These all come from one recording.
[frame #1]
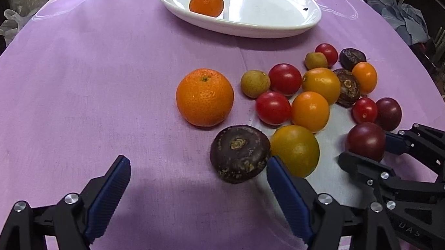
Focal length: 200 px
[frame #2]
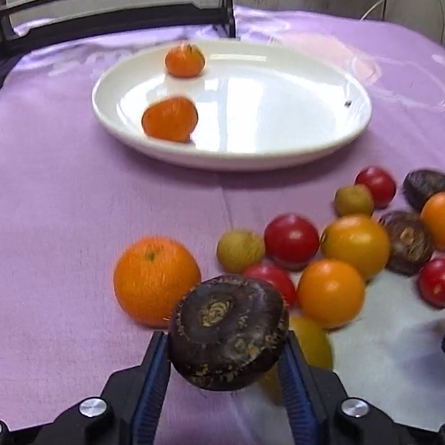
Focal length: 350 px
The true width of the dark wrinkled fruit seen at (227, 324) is four centimetres.
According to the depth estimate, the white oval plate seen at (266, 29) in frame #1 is nineteen centimetres from the camera.
